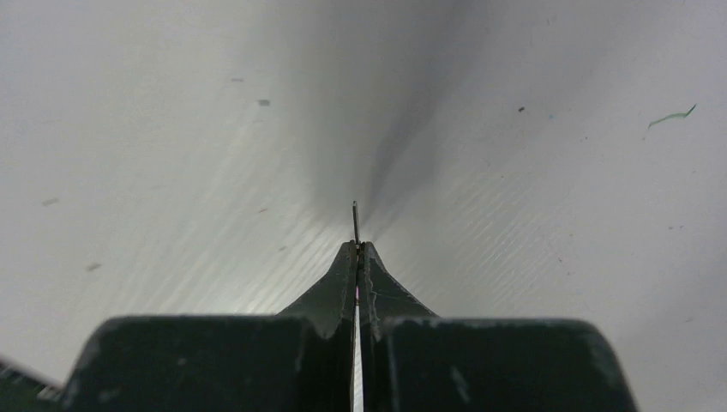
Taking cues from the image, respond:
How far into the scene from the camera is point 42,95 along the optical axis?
148 millimetres

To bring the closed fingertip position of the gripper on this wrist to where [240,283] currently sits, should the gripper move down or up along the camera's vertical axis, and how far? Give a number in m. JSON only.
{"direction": "down", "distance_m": 0.021}

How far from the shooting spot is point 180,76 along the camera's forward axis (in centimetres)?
14.4

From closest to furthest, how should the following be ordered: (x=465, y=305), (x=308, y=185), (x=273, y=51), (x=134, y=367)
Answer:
(x=134, y=367) → (x=273, y=51) → (x=308, y=185) → (x=465, y=305)

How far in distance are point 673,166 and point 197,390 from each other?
0.191 metres

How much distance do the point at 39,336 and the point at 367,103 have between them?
0.215 metres

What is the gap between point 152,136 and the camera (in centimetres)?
15.3

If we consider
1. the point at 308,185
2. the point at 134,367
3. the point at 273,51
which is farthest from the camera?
the point at 308,185

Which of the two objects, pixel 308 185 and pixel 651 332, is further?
pixel 651 332

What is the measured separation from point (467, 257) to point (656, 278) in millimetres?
91

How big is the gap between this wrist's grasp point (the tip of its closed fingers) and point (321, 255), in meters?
0.030

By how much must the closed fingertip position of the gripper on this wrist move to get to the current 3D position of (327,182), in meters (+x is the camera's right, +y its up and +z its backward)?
(-0.013, 0.027, -0.010)

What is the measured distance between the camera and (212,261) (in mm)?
177

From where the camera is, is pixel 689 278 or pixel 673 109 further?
pixel 689 278

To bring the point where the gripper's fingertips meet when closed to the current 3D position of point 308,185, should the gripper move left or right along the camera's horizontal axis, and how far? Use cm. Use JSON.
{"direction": "left", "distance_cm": 2.1}

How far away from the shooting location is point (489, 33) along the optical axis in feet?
0.443

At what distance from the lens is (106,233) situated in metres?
0.173

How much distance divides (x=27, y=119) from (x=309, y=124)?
0.386 ft

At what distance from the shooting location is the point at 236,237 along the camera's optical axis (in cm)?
17.1

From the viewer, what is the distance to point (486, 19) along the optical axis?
13.3 centimetres

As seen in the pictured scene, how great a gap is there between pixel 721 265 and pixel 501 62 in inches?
5.64

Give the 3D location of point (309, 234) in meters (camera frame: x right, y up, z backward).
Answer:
(-0.024, -0.012, -0.170)

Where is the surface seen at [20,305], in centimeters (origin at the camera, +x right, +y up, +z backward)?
(-17.7, -5.1, -19.1)

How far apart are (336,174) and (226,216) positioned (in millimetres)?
54

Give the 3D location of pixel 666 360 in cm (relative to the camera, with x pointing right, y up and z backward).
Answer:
(16.0, -8.1, -19.3)

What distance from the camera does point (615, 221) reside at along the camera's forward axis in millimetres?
163

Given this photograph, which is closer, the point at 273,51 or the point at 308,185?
the point at 273,51
